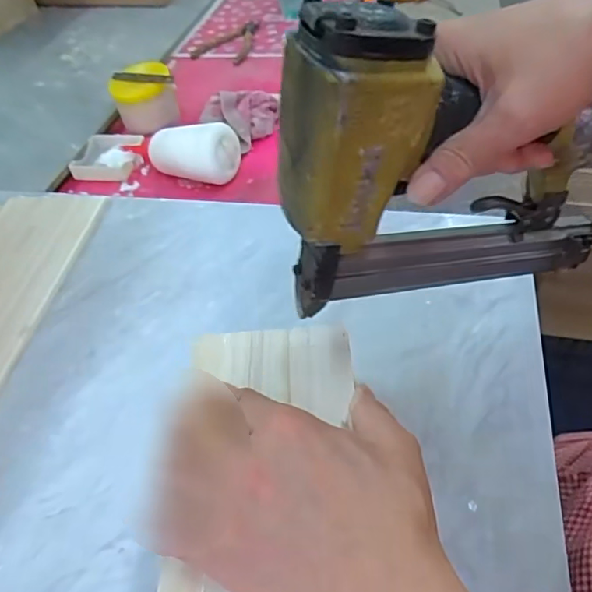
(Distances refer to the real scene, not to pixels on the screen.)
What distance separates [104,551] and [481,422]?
252 mm

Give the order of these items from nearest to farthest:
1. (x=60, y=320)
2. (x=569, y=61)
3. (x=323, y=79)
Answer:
(x=323, y=79) → (x=569, y=61) → (x=60, y=320)

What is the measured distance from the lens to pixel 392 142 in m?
0.237

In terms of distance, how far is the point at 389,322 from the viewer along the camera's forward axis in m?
0.426

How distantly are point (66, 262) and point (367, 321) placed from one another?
29.4cm

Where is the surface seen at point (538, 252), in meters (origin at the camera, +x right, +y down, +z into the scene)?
(0.162, -0.029, 0.359)

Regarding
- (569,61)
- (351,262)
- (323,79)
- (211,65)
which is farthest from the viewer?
(211,65)

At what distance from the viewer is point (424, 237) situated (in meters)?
0.323

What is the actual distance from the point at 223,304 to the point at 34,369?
0.158 m

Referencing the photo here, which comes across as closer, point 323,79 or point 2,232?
point 323,79

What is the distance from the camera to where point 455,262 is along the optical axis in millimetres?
337

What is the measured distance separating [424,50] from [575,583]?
0.999ft

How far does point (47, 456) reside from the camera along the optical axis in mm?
373

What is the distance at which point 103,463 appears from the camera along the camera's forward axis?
1.188ft

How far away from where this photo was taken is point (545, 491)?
0.327 m

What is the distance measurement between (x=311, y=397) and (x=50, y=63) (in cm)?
81.4

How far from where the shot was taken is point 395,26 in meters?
0.214

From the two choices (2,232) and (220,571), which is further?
(2,232)

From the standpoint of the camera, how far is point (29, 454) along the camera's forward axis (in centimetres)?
37.6

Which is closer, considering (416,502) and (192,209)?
(416,502)

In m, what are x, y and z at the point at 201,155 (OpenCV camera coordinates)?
(-0.102, -0.152, 0.579)

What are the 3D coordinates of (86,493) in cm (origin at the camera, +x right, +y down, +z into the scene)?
(-13.6, 12.9, 35.0)

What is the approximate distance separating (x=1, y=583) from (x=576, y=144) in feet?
1.349
